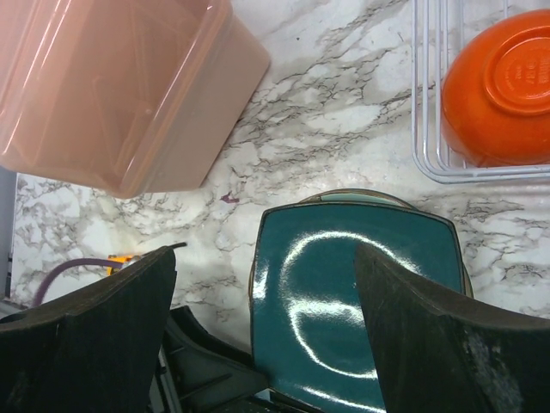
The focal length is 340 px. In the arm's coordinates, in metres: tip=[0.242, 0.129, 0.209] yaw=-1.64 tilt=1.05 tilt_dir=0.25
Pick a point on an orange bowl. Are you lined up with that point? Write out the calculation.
Orange bowl: at (495, 95)
Going straight down, the gripper lands at: (372, 245)
Gap right in the picture ≈ 0.101 m
Gap up in the picture ≈ 0.094 m
Picture right, in the arm's axes = (cos(yaw), sin(yaw)) = (cos(-1.64), sin(-1.64)) = (-0.069, -0.998)
Picture up, in the arm's axes = (-sin(yaw), cos(yaw)) = (0.998, -0.069)
Move = gap right · picture right + gap up · picture up = 0.101 · (-0.069, -0.998) + 0.094 · (0.998, -0.069) = (0.087, -0.107) m
Goal = tip + move = (0.242, 0.129) + (0.087, -0.107) = (0.329, 0.022) m
Distance to move = √(0.087² + (-0.107)²) = 0.138 m
Lined up (within 0.02 m)? 0.138 ≥ 0.02, so no
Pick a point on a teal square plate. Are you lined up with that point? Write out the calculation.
Teal square plate: at (310, 339)
Going straight down, the gripper lands at: (372, 245)
Gap right in the picture ≈ -0.052 m
Gap up in the picture ≈ -0.085 m
Picture right, in the arm's axes = (cos(yaw), sin(yaw)) = (cos(-1.64), sin(-1.64)) = (-0.069, -0.998)
Picture up, in the arm's axes = (-sin(yaw), cos(yaw)) = (0.998, -0.069)
Move = gap right · picture right + gap up · picture up = -0.052 · (-0.069, -0.998) + (-0.085) · (0.998, -0.069) = (-0.081, 0.058) m
Goal = tip + move = (0.242, 0.129) + (-0.081, 0.058) = (0.161, 0.187) m
Distance to move = √((-0.081)² + 0.058²) = 0.100 m
Lined up (within 0.02 m)? 0.100 ≥ 0.02, so no
